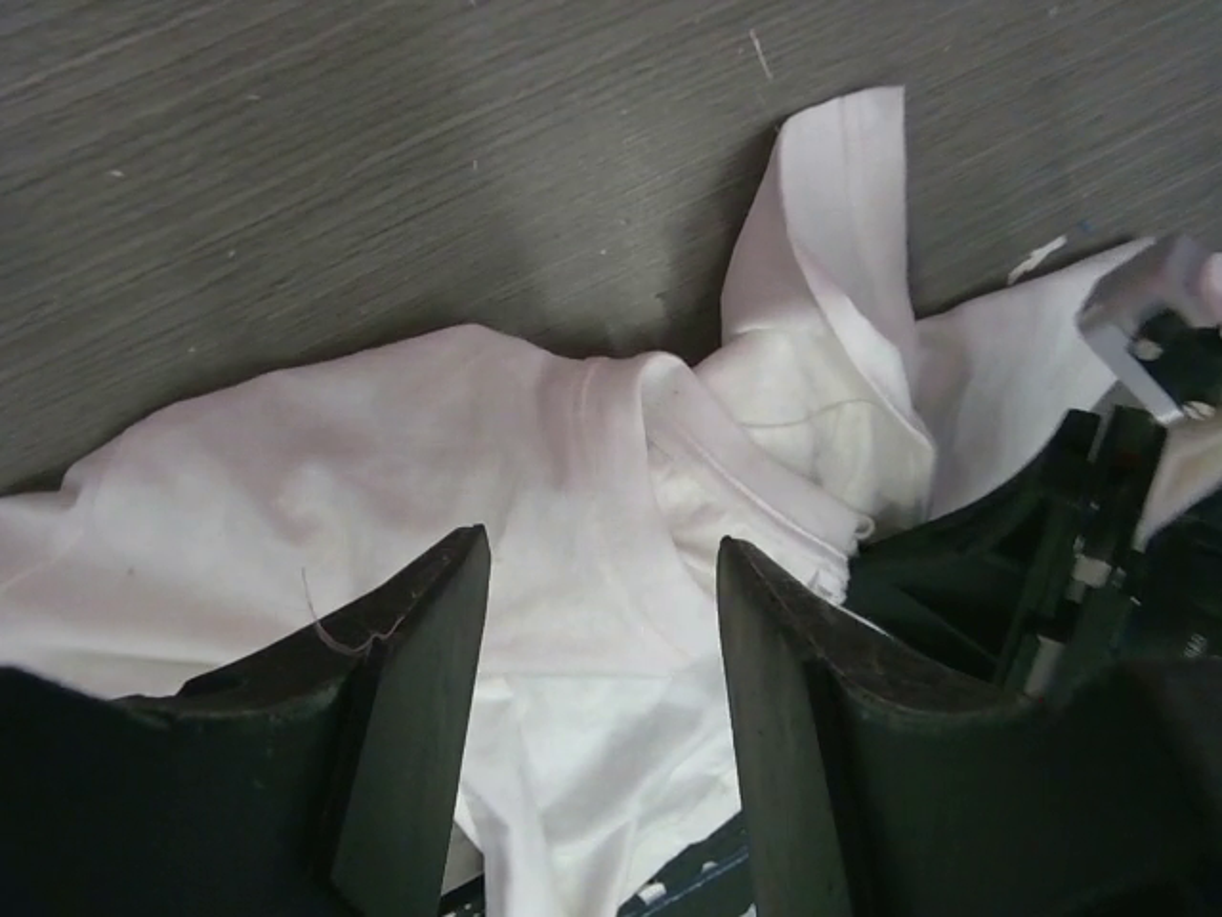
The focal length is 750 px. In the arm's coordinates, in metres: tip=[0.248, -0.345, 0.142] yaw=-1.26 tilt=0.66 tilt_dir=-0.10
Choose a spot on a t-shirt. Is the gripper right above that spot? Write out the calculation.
T-shirt: at (571, 497)
Going straight down, the gripper lands at: (521, 441)
Offset right in the picture ~ 0.013 m
Offset up in the picture ~ -0.015 m
Picture right, in the arm's axes = (cos(yaw), sin(yaw)) = (cos(-1.26), sin(-1.26)) = (0.306, -0.952)
Picture up, in the arm's axes = (-sin(yaw), cos(yaw)) = (0.952, 0.306)
Move = offset right * picture right + offset up * picture up = 0.013 * (0.306, -0.952) + (-0.015) * (0.952, 0.306) = (-0.010, -0.017) m
New position = tip + move = (0.248, -0.345) + (-0.010, -0.017) = (0.238, -0.362) m
Distance to move = sqrt((-0.010)**2 + (-0.017)**2) = 0.01972 m
Lined up (within 0.02 m)? 0.01972 < 0.02, so yes
